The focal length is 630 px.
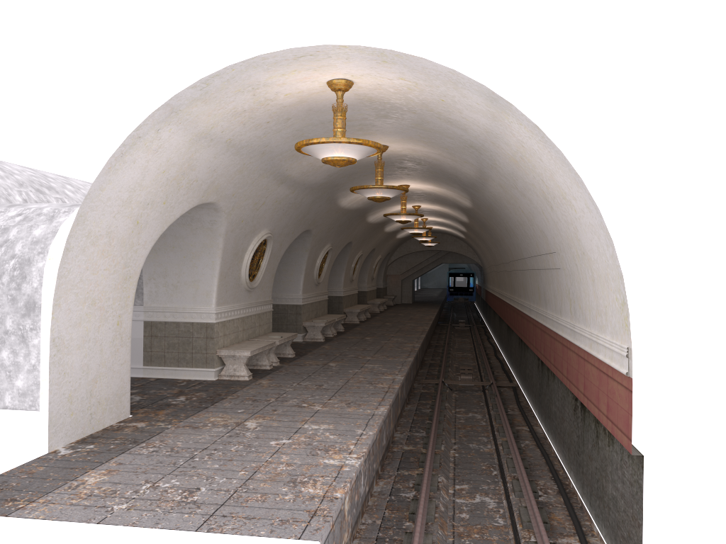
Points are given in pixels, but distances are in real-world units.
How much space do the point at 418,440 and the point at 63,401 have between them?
19.9ft

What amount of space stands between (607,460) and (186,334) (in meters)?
6.95

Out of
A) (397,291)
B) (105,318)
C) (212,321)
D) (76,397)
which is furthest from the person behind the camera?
(397,291)

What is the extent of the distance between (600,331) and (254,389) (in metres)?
5.42

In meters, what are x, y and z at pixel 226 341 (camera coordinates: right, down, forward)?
(-2.43, 1.23, 11.19)

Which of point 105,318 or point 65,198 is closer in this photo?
point 105,318

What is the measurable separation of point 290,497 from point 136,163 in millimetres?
3853

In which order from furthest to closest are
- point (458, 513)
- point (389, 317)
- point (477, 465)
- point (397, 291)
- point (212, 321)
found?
point (397, 291) > point (389, 317) > point (212, 321) > point (477, 465) > point (458, 513)

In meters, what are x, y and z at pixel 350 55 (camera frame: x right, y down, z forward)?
(-0.12, -2.13, 6.19)

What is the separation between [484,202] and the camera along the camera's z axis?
1309cm

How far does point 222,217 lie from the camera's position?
9.88m

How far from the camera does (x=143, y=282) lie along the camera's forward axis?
1082 centimetres

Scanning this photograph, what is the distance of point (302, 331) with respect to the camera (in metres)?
16.7

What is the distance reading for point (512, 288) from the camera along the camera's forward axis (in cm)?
1724

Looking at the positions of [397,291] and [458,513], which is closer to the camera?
[458,513]

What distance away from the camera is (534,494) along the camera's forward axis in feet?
26.5

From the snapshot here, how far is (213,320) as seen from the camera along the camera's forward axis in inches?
419

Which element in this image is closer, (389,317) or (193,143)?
(193,143)

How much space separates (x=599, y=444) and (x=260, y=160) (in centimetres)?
592

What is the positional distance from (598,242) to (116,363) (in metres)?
5.65

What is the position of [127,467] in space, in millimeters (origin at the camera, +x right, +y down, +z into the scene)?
(-2210, 1843, 5911)

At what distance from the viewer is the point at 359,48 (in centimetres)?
597

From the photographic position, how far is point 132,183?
6927mm
